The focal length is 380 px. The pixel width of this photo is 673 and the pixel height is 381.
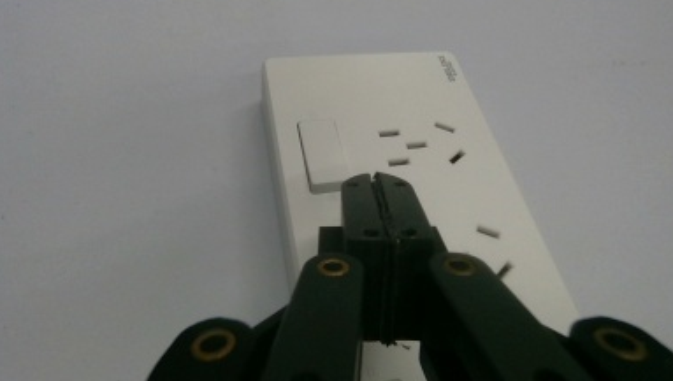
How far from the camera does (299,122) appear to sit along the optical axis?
5.44 inches

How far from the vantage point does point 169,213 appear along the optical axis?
140mm

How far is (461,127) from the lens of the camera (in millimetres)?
149

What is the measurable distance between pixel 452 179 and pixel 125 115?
0.440ft

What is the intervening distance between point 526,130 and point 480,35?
6.8cm

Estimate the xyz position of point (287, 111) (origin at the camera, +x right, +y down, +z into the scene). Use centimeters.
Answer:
(-1.8, -2.9, 14.1)

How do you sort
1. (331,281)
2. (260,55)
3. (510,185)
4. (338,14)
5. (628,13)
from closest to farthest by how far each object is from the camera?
(331,281) < (510,185) < (260,55) < (338,14) < (628,13)

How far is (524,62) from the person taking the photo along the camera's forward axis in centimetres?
21.3

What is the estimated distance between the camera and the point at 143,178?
0.145m

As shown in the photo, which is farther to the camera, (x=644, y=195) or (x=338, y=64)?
(x=644, y=195)

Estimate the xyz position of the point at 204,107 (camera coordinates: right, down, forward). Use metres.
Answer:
(-0.057, -0.036, 0.164)

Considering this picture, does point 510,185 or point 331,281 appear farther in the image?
point 510,185

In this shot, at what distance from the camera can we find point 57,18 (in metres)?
0.176

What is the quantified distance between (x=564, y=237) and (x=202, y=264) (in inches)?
5.76

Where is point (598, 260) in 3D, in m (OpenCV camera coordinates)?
(0.108, 0.029, 0.158)

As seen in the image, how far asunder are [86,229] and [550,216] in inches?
7.23

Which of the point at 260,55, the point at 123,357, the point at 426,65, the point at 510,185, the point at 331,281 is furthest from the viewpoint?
the point at 260,55

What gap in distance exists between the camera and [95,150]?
0.482ft

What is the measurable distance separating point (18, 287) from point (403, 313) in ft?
0.404

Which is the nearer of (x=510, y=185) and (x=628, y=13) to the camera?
(x=510, y=185)

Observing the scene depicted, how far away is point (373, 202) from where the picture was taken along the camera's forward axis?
90 mm

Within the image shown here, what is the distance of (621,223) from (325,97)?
14.2 centimetres

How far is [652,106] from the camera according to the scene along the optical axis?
0.693ft
